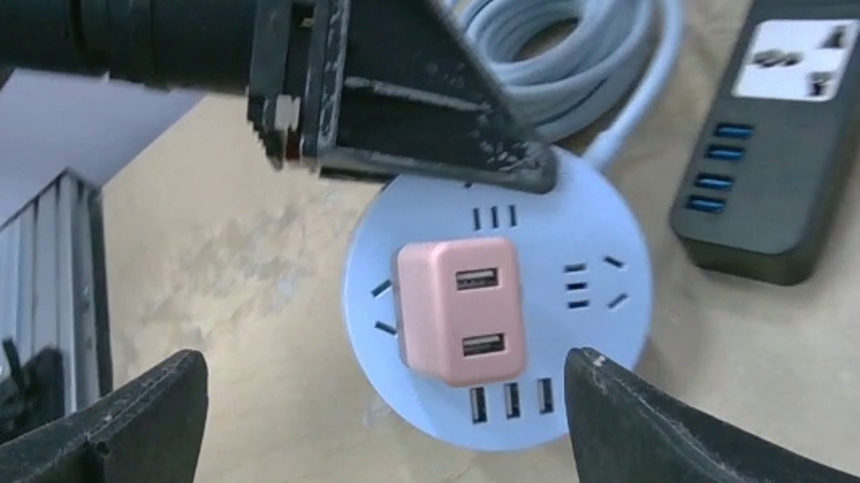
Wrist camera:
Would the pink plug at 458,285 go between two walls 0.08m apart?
yes
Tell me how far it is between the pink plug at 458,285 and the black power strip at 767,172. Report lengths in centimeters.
I get 13.1cm.
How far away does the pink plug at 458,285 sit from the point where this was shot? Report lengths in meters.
0.207m from the camera.
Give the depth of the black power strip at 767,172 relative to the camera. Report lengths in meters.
It's about 0.252m away.
